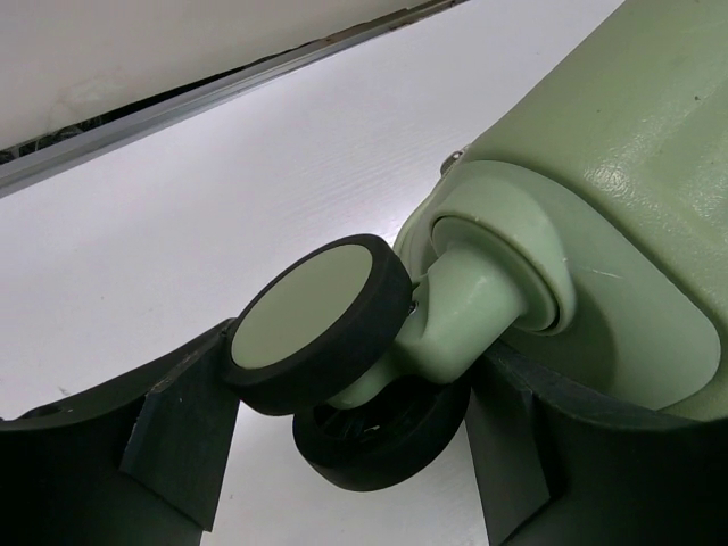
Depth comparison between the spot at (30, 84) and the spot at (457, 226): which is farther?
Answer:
The spot at (30, 84), it's more distant.
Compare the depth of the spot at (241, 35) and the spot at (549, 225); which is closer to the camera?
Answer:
Looks like the spot at (549, 225).
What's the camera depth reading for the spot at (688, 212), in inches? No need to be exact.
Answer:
I'd say 4 inches.
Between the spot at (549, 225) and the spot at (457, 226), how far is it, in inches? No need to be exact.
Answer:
About 1 inch, straight-line.
